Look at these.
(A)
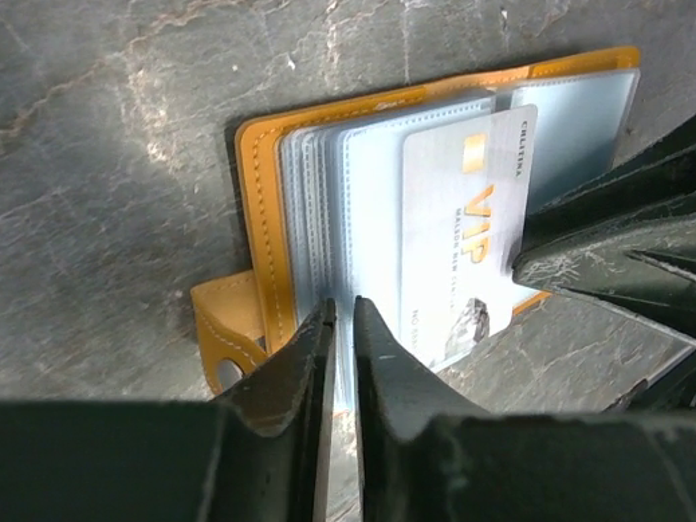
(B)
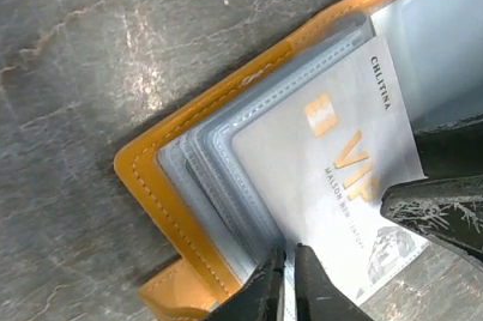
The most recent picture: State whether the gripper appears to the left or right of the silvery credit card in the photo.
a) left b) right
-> a
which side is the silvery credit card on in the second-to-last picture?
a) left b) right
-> b
